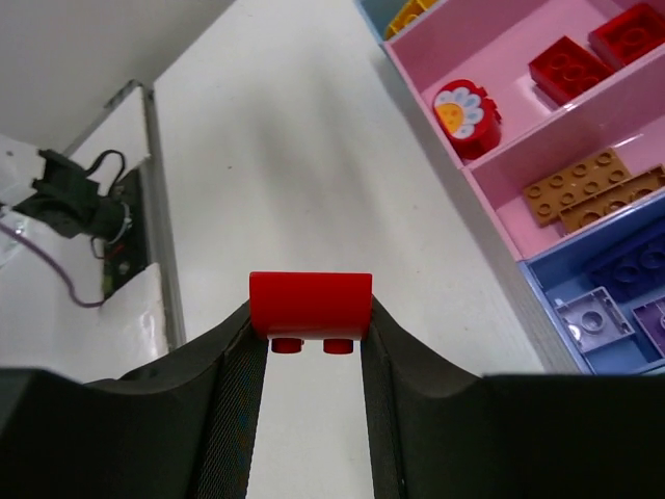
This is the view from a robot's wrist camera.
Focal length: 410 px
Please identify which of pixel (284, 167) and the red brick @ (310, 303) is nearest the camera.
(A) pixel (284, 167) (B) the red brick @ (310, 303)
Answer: (B)
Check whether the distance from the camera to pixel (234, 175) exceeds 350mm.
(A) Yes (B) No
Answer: (A)
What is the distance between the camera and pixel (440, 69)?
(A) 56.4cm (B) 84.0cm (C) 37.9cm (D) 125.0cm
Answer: (C)
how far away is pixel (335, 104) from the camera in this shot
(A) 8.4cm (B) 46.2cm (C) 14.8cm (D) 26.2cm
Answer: (B)
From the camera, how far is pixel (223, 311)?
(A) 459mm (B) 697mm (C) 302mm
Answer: (A)
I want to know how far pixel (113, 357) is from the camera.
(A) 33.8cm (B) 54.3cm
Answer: (B)
